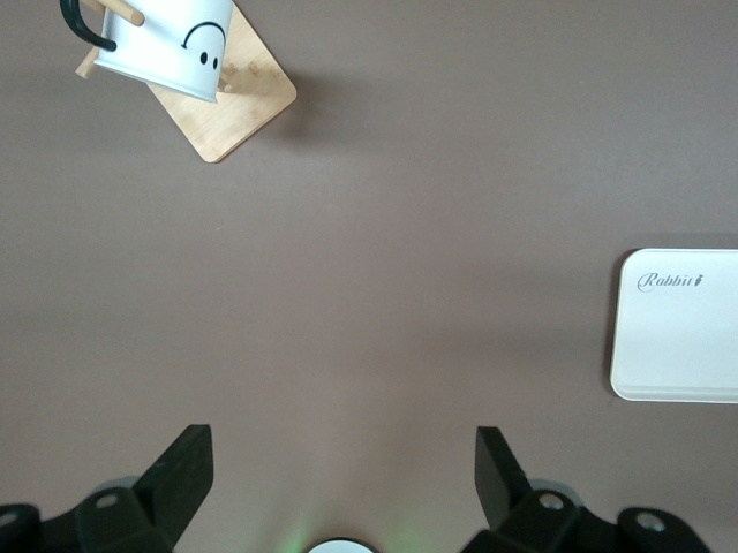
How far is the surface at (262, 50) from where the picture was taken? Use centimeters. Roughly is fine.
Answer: around 59 cm
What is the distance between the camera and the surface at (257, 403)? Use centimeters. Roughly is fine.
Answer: around 68 cm
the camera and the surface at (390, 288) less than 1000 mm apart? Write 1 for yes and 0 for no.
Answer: 1
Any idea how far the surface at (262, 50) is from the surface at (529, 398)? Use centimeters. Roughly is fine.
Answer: around 62 cm
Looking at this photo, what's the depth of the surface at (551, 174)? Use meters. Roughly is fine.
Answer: around 0.61 m
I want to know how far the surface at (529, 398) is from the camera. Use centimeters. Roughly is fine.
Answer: around 66 cm
